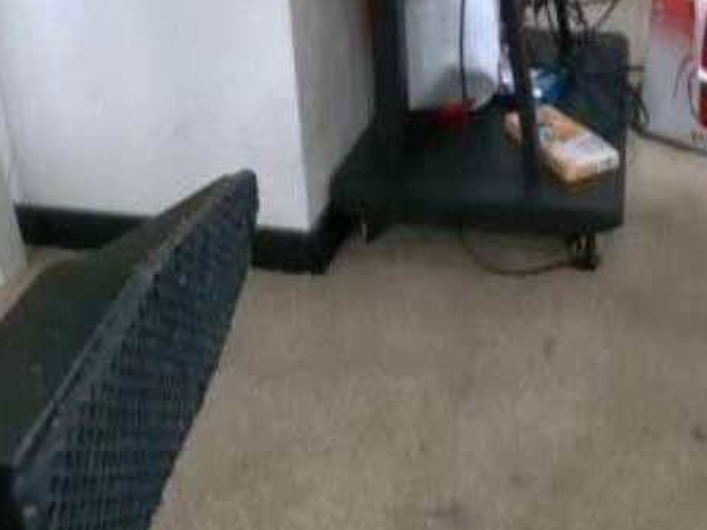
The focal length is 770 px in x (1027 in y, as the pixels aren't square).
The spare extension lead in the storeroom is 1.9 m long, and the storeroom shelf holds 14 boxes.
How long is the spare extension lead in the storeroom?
The spare extension lead is 1.9 m long.

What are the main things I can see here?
Mesh-fronted object, cart, packet, cables, wall, floor

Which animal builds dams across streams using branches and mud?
The beaver

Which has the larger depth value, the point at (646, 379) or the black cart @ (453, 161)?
the black cart @ (453, 161)

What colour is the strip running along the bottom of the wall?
Black

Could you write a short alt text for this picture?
A dark mesh-fronted object stands on a beige floor near a low black cart holding a few items.

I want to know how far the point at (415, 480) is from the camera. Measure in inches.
30.7 inches

